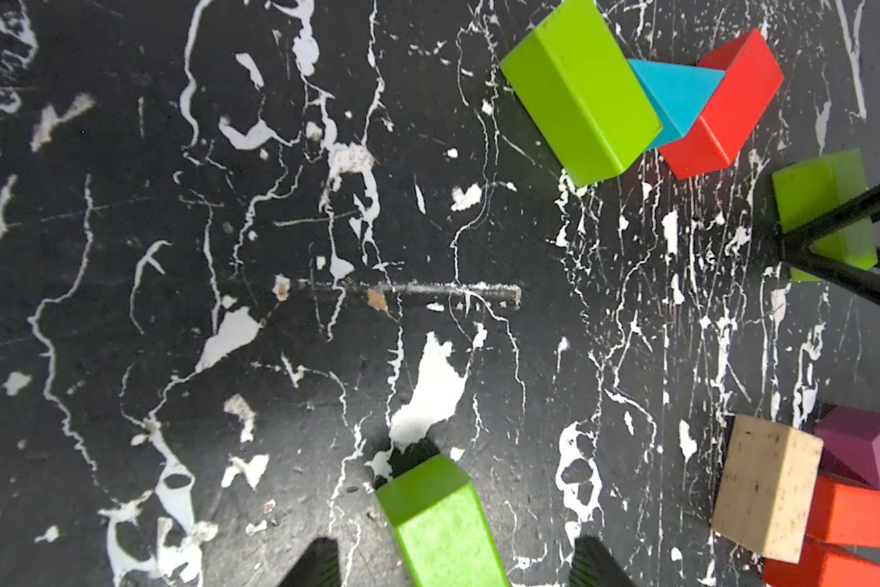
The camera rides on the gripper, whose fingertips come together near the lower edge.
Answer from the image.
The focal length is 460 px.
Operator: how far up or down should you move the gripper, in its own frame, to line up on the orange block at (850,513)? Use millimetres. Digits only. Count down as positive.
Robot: 110
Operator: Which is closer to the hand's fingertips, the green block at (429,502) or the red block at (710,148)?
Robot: green block
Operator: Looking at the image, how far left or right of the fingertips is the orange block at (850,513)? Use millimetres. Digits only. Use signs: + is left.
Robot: -205
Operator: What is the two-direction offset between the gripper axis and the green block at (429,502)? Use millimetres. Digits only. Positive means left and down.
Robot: [9, 32]
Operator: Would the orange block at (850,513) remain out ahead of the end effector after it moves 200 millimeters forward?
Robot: No.
